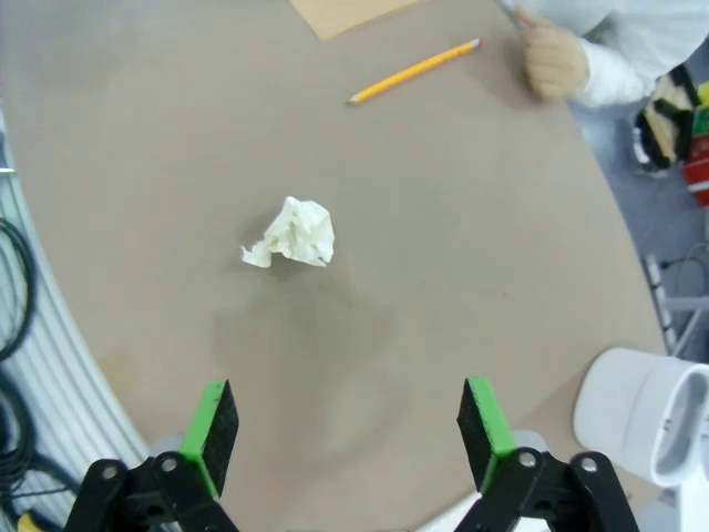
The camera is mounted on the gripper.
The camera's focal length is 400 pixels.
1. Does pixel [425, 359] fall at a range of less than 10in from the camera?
No.
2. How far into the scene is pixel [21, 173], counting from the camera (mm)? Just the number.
314
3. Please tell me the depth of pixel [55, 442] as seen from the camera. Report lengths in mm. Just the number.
440
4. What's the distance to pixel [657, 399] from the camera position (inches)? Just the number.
11.7
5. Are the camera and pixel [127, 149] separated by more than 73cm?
No.
